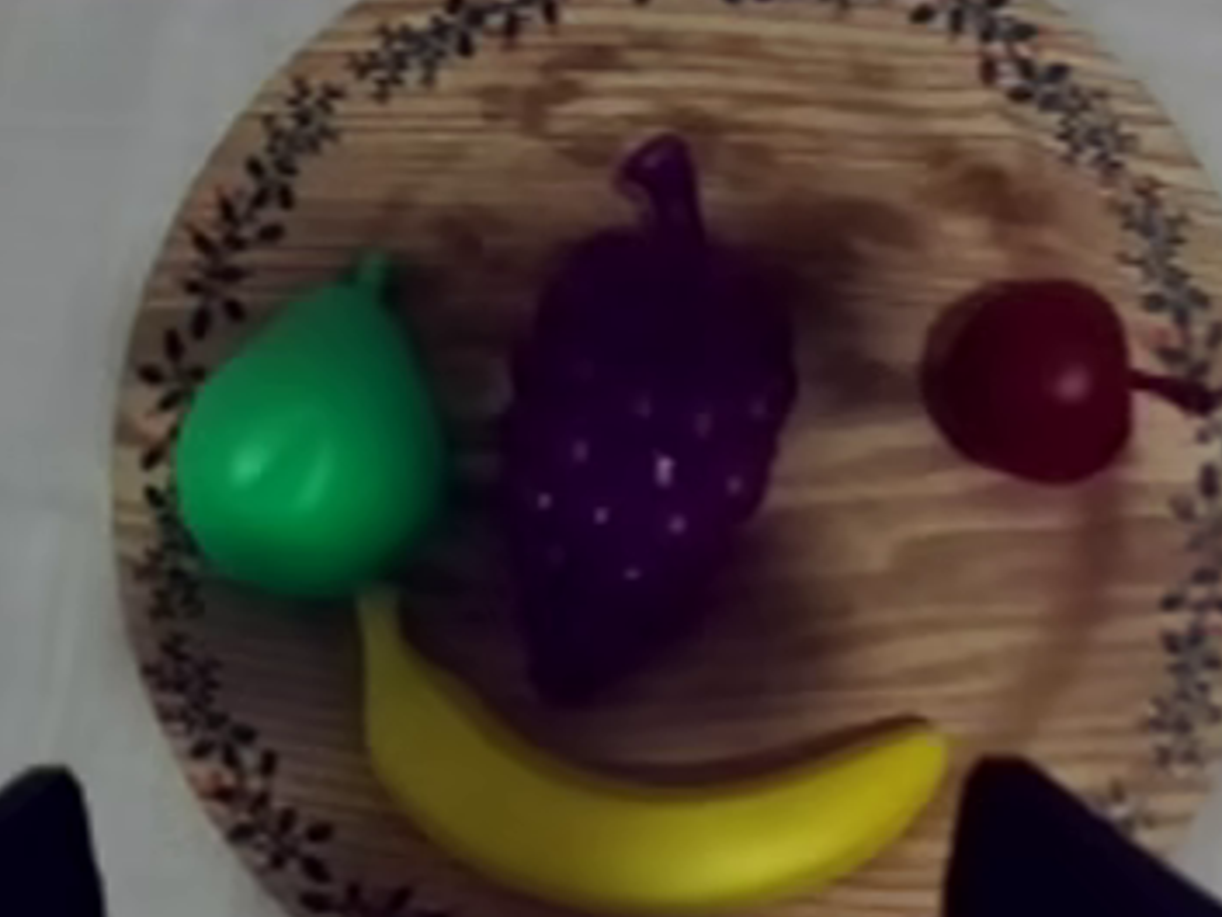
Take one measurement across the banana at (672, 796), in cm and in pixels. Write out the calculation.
Physical span ≈ 12.7 cm
Edges: (365, 721), (881, 848)
Span in the image = √((881 − 365)² + (848 − 721)²) = 531 px
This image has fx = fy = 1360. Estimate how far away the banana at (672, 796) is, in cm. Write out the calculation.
Distance from the camera = focal length × physical span / span in the image = 1360 × 12.7 / 531 = 32.5 cm
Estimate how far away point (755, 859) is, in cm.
29.9
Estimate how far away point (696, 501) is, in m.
0.29
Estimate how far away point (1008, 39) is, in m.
0.32
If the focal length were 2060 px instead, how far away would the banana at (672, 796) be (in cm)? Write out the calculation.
Distance from the camera = focal length × physical span / span in the image = 2060 × 12.7 / 531 = 49.3 cm
